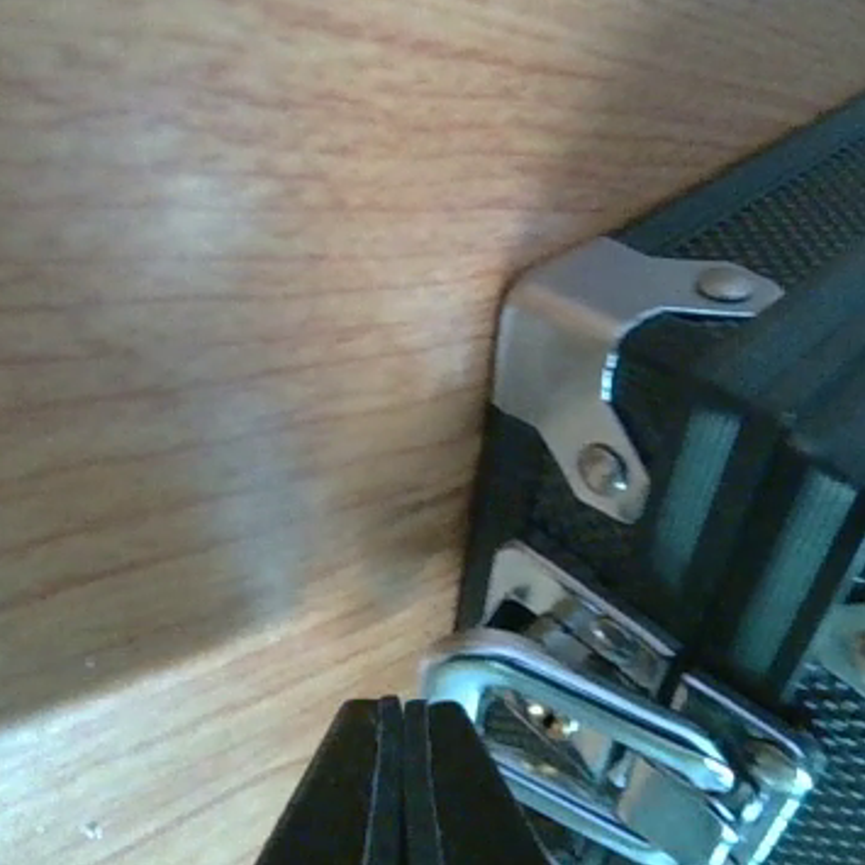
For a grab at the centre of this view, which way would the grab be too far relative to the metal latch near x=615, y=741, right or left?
Left

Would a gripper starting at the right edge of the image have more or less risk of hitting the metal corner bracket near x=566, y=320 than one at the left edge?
More

